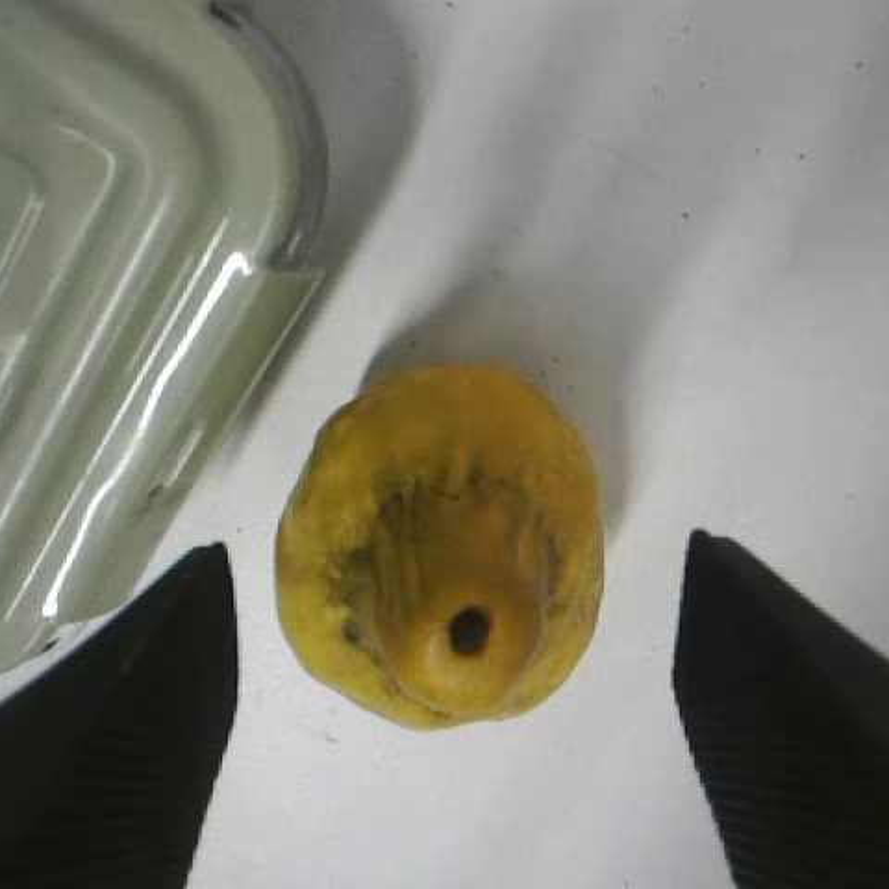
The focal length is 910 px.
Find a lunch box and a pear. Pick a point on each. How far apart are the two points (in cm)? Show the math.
Lunch box: pixel (36, 278), depth ~ 15.2 cm
Pear: pixel (443, 538), depth ~ 13.7 cm
Gap across the image ~ 8.0 cm
Depth gap = 15.2 - 13.7 = 1.5 cm
Straight-line distance = sqrt(gap across the image**2 + depth gap**2) = sqrt(8.0**2 + 1.5**2) = 8.1 cm
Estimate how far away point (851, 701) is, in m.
0.080
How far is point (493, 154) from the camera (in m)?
0.195
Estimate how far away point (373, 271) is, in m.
0.205
